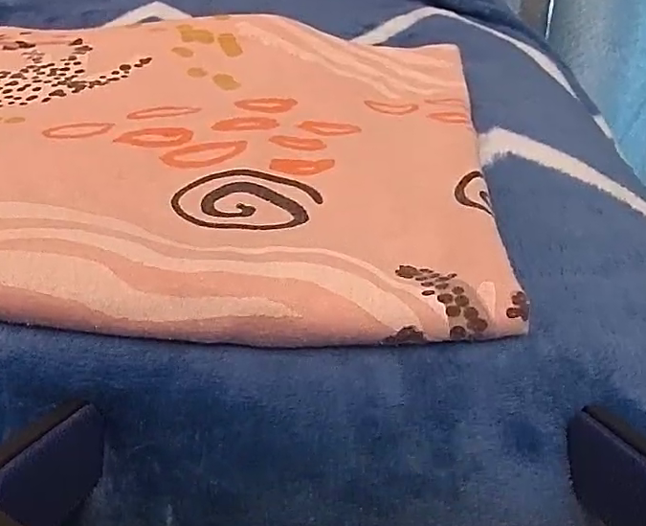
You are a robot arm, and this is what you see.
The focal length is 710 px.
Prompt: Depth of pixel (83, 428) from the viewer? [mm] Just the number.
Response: 118

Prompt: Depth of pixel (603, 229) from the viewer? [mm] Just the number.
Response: 209

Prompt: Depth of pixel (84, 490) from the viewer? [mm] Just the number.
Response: 117

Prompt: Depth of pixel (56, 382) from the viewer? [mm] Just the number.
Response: 151

